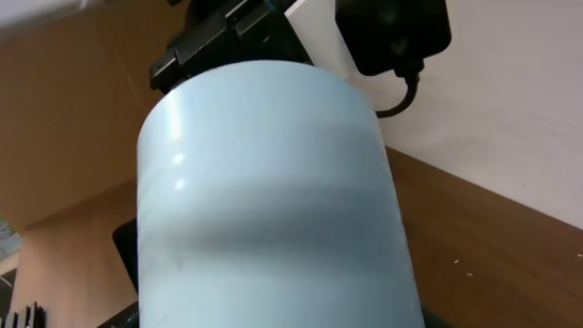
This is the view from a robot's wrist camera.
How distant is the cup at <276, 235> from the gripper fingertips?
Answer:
3.7 cm
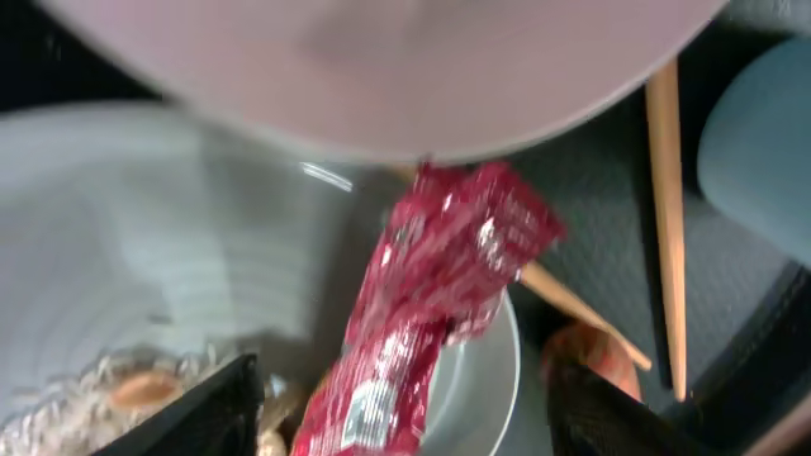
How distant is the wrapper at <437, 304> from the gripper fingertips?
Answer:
2.1 cm
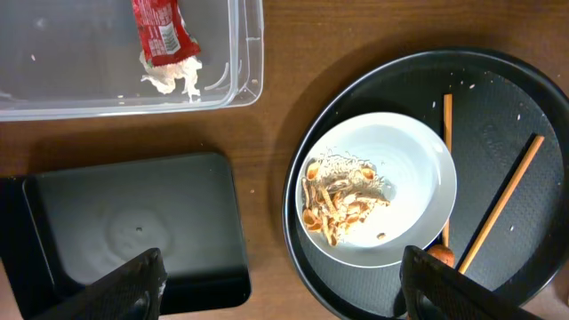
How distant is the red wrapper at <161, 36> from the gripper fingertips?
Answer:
26.8 cm
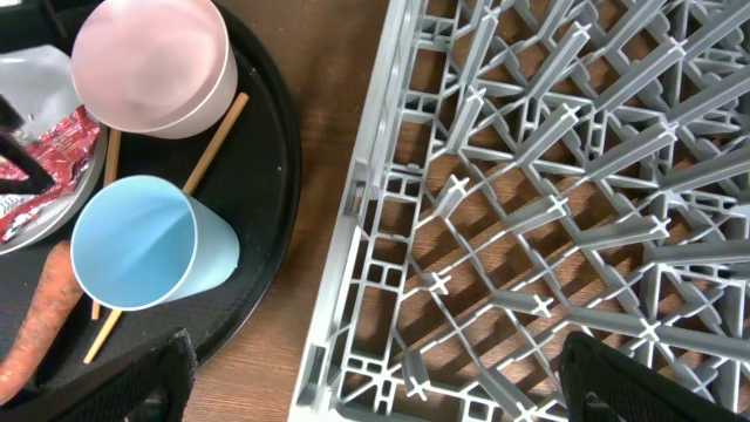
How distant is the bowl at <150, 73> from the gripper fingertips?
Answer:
33.2 cm
